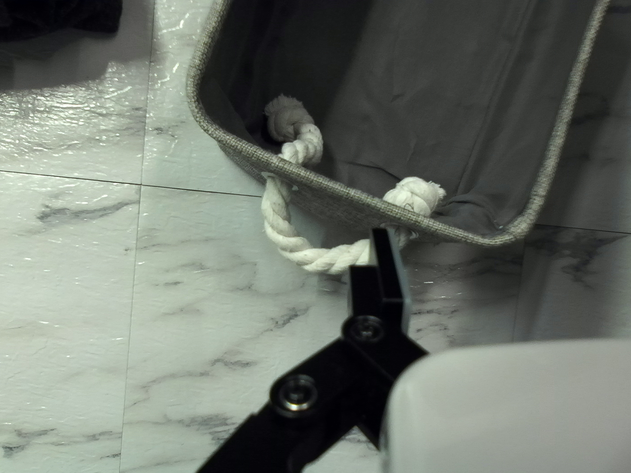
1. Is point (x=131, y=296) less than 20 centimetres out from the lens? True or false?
false
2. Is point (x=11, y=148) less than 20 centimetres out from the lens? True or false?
false
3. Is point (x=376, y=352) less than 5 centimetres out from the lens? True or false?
false
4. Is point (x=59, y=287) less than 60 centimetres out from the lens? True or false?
true
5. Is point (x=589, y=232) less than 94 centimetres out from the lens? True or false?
true
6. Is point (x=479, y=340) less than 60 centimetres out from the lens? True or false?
true
